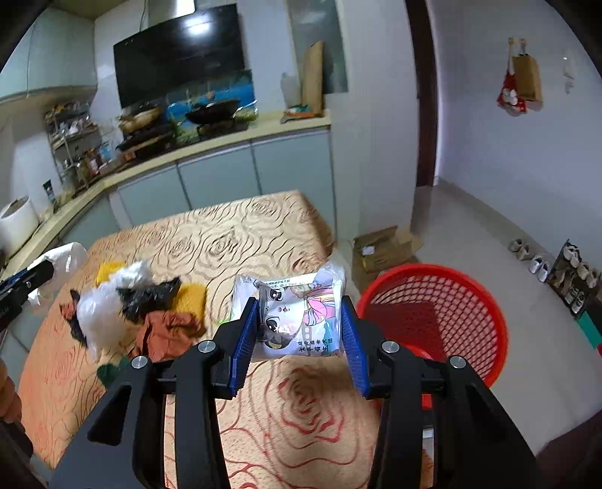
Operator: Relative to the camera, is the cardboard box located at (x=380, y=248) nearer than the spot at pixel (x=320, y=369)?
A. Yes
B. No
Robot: B
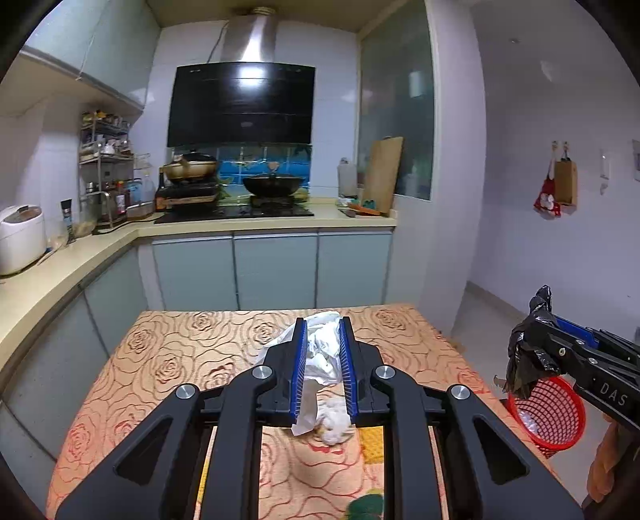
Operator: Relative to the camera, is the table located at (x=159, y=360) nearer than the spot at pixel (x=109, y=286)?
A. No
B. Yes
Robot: B
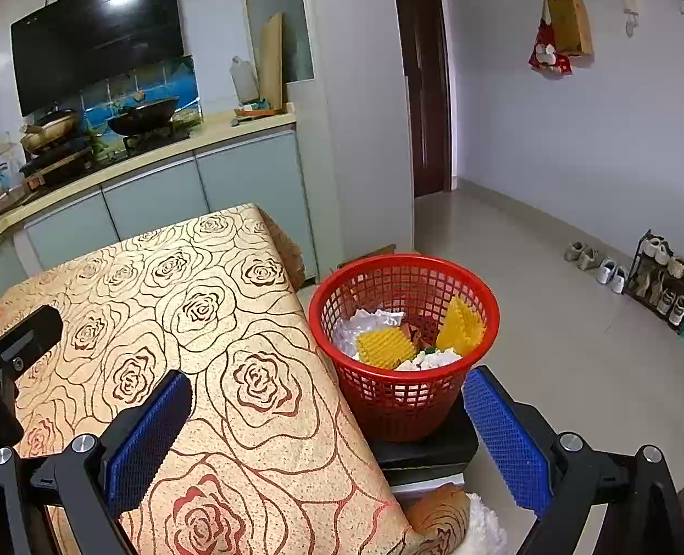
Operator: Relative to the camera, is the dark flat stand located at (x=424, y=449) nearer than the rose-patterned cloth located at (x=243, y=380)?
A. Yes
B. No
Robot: B
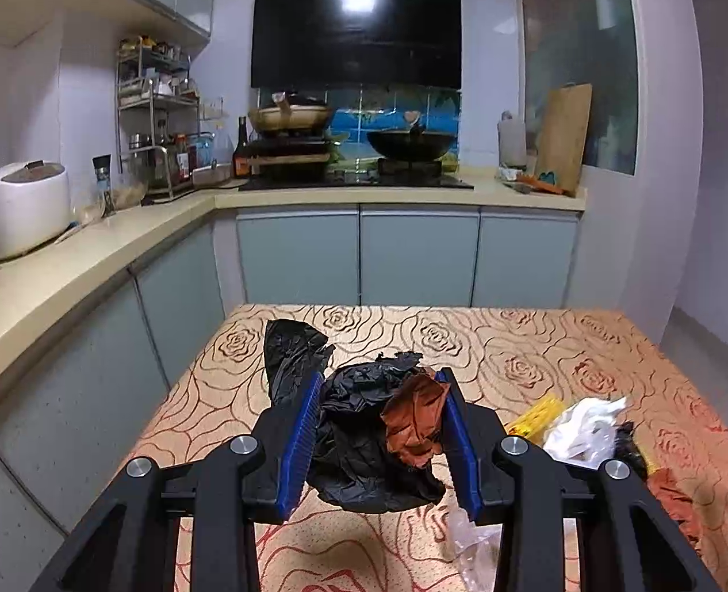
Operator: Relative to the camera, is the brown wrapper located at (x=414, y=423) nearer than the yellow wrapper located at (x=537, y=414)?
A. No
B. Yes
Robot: B
